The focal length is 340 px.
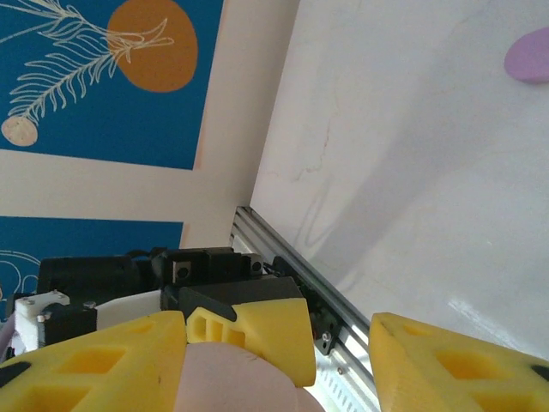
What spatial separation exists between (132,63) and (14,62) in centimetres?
17.6

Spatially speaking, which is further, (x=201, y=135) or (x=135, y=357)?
(x=201, y=135)

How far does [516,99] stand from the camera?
31.5cm

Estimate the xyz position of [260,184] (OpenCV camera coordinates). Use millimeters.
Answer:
(-27, -48, 734)

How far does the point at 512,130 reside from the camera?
0.32 m

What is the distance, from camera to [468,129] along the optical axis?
352 millimetres

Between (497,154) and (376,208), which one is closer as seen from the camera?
(497,154)

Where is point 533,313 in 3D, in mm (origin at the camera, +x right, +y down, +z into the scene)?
(230, 95, 294)

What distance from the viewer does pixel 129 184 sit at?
2.226 ft

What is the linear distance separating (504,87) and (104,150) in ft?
2.06

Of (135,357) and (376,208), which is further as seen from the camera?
(376,208)

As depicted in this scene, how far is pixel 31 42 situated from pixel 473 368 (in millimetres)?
690

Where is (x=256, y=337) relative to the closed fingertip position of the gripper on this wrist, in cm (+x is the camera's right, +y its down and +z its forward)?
(-0.8, 1.6, 3.4)

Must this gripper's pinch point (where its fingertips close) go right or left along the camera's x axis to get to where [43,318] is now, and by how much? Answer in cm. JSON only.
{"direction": "left", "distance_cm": 10.3}

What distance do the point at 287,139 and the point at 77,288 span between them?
0.49 metres

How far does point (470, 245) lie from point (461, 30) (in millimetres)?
234

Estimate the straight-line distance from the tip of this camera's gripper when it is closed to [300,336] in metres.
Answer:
0.04

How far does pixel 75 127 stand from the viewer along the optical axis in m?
0.60

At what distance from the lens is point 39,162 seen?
1.948 feet

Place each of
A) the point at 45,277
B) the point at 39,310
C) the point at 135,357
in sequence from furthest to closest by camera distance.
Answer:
1. the point at 45,277
2. the point at 39,310
3. the point at 135,357

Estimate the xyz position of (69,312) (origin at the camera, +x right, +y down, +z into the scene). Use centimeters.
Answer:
(-9.3, 4.9, 15.3)

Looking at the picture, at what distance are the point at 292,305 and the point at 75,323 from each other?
0.10 m

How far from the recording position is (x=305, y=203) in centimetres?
58.9

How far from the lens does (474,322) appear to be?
13.22 inches

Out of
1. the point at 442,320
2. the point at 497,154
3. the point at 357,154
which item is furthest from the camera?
the point at 357,154

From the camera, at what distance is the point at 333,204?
529 millimetres

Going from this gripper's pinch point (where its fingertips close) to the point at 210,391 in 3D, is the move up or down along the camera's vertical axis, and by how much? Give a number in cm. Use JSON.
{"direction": "down", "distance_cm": 2.3}
